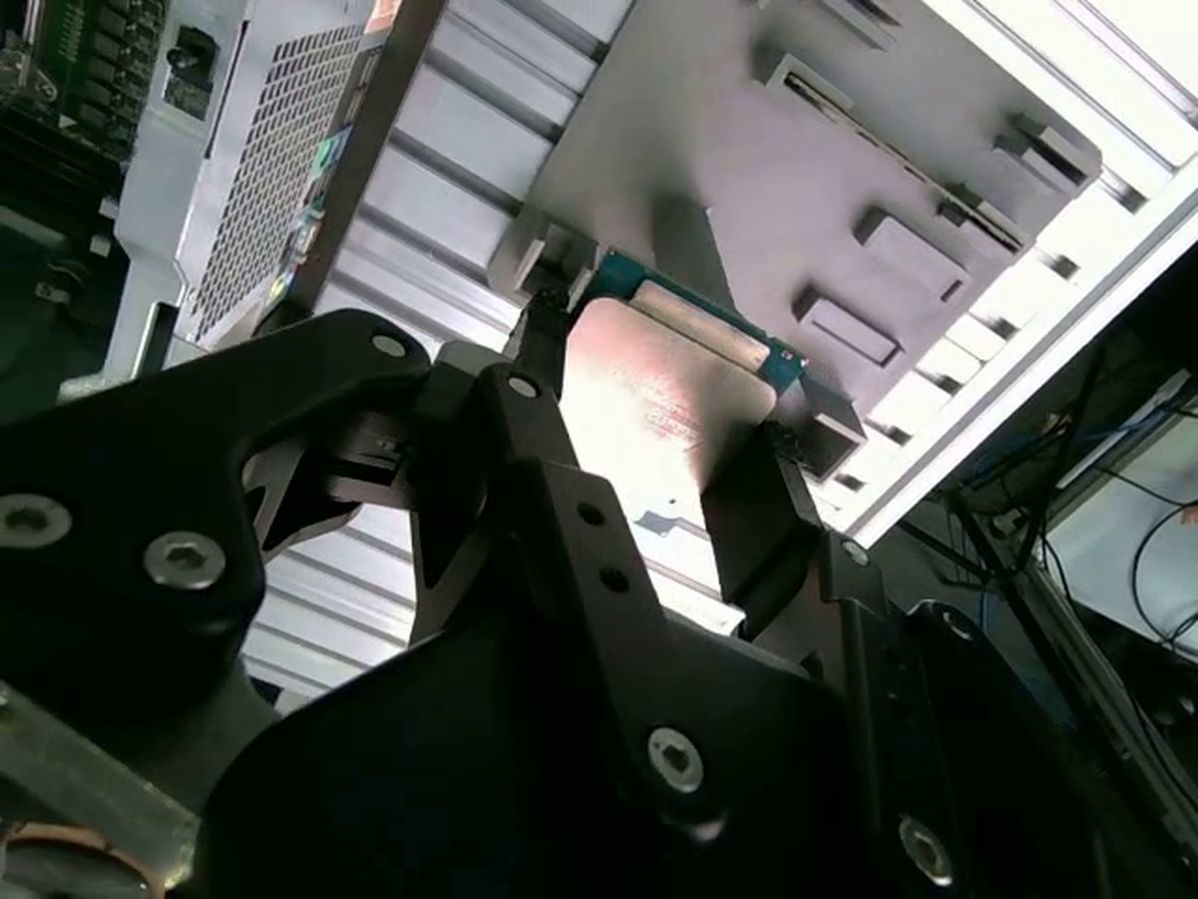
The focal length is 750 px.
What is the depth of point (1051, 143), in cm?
31.0
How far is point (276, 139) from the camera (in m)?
0.234
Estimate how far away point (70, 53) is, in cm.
30.7
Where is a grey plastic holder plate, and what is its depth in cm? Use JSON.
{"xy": [684, 117], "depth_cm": 33.1}
